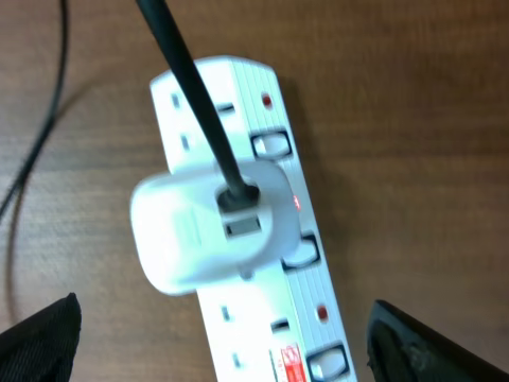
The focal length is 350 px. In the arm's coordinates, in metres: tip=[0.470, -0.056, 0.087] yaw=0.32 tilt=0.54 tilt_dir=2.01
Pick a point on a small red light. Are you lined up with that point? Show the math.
Small red light: pixel (322, 312)
Where the gripper would land: (234, 279)
Offset right in the picture ≈ 0.042 m
Offset up in the picture ≈ -0.015 m
Picture right, in the arm's axes = (cos(yaw), sin(yaw)) = (cos(0.32), sin(0.32)) = (0.949, 0.315)
Picture up, in the arm's axes = (-sin(yaw), cos(yaw)) = (-0.315, 0.949)
Move = offset right × picture right + offset up × picture up = 0.042 × (0.949, 0.315) + (-0.015) × (-0.315, 0.949) = (0.045, -0.001) m
New position = tip + move = (0.470, -0.056) + (0.045, -0.001) = (0.515, -0.057) m
Distance to move = √(0.045² + (-0.001)²) = 0.045 m
Lined up (within 0.02 m)? 0.045 ≥ 0.02, so no
